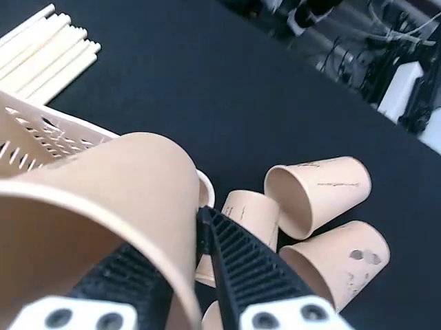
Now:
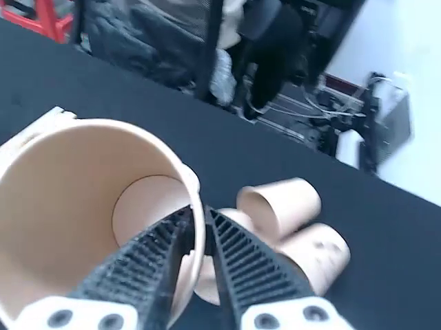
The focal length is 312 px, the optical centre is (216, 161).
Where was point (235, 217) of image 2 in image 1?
[259, 214]
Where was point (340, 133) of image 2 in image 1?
[399, 65]
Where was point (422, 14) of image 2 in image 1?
out of view
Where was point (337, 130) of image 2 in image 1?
[396, 57]
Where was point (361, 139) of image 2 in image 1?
[421, 74]
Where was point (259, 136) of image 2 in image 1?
[311, 88]
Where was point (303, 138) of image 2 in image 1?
[352, 60]
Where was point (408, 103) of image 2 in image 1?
out of view
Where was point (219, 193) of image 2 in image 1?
[245, 163]
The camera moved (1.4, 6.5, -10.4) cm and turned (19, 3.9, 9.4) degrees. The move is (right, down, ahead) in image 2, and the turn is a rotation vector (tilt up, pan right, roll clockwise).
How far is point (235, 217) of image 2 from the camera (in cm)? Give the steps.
Same point in image 1: (259, 214)
Lens distortion: small
Corrected for the turn = (259, 214) rotated by (-19, -3.9, -9.4) degrees = (259, 323)
Shift in y = 323 − 217 = 106 px
Pixels from centre = 323 − 161 = 162 px
Depth = (focal length × move down − pixels from centre × move ahead) / shift = (312 × 6.5 − 162 × (-10.4)) / 106 = (2028 − (-1684.8)) / 106 = 3712.8 / 106 = 35.0 cm
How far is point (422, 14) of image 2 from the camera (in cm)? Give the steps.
Same point in image 1: out of view, so can't triangulate
Depth ≈ 111.6 cm
